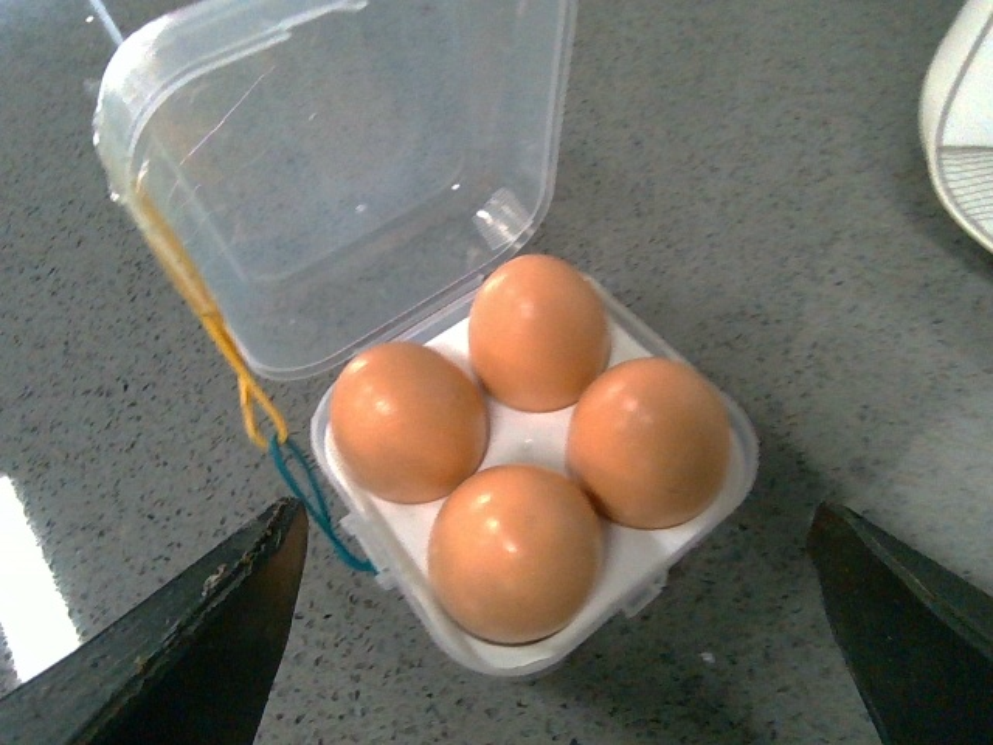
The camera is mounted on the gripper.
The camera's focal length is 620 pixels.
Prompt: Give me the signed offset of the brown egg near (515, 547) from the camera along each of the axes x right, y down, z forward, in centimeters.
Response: (0.4, 3.6, 13.2)

